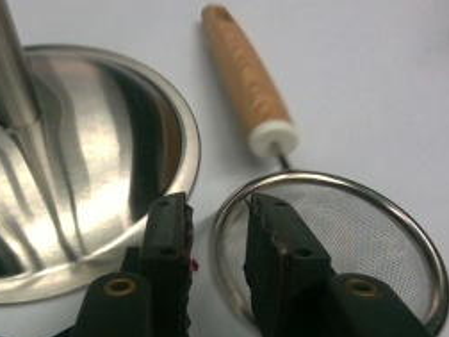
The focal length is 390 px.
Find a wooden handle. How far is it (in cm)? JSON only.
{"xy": [269, 129], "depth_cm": 14.7}
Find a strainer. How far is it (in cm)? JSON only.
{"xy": [376, 243], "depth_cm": 15.1}
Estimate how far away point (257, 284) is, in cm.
9.3
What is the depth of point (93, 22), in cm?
23.0
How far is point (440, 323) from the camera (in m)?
0.133
